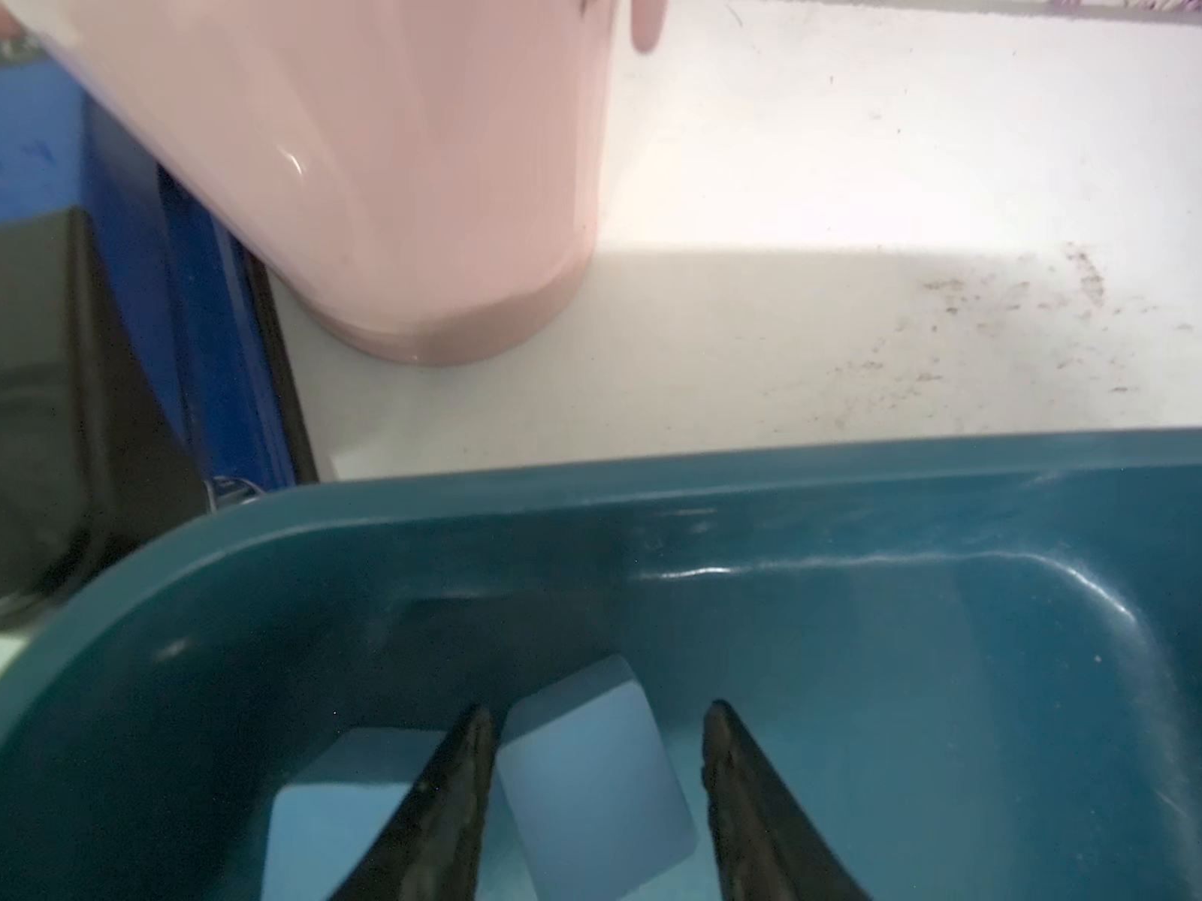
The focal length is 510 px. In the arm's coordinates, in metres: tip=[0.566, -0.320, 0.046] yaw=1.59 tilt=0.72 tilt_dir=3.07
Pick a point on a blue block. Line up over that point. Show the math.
Blue block: pixel (590, 796)
Where the gripper would land: (601, 729)
Error right in the image ≈ -0.001 m
Error up in the image ≈ -0.010 m
Image right, in the arm's axes = (cos(yaw), sin(yaw)) = (cos(1.59), sin(1.59)) = (-0.019, 1.000)
Image up, in the arm's axes = (-sin(yaw), cos(yaw)) = (-1.000, -0.019)
Move = error right × image right + error up × image up = -0.001 × (-0.019, 1.000) + (-0.010) × (-1.000, -0.019) = (0.010, -0.001) m
Target = tip + move = (0.566, -0.320) + (0.010, -0.001) = (0.576, -0.321) m
Length of the move = √(0.010² + (-0.001)²) = 0.010 m
Lined up to begin with (within 0.02 m)? 0.010 < 0.02, so yes
